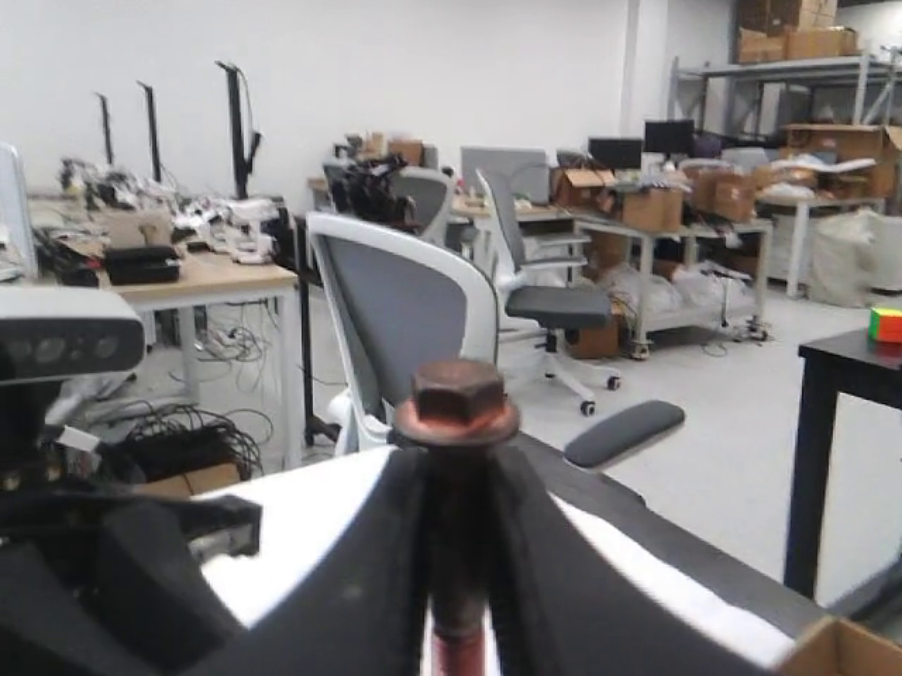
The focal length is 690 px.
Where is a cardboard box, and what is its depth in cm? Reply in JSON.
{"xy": [653, 210], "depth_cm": 351.6}
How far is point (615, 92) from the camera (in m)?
6.369
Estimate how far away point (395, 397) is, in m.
1.365
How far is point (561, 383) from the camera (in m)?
3.272
